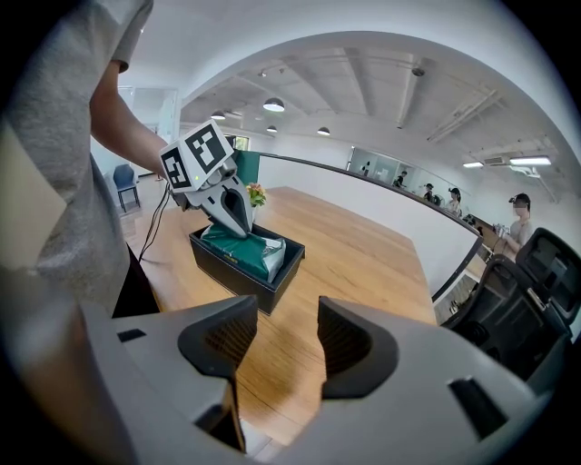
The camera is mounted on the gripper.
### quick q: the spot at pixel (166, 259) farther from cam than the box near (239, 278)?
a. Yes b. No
a

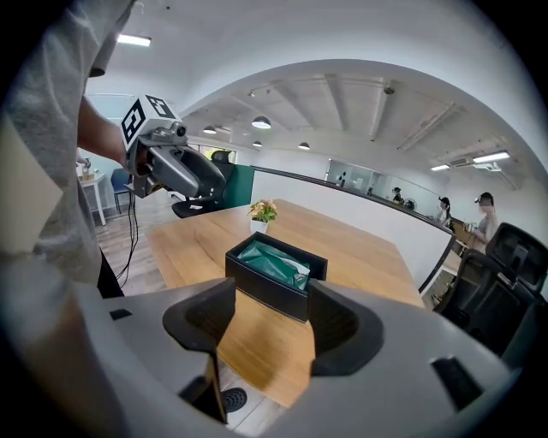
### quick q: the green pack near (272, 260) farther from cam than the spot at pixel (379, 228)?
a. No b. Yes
a

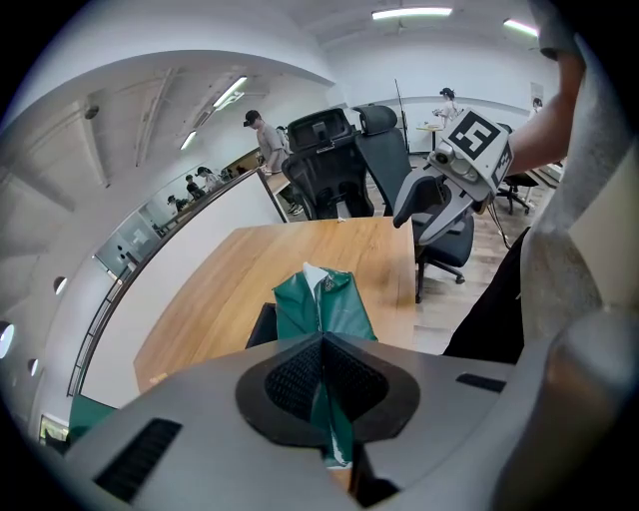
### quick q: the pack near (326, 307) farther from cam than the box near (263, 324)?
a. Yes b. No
b

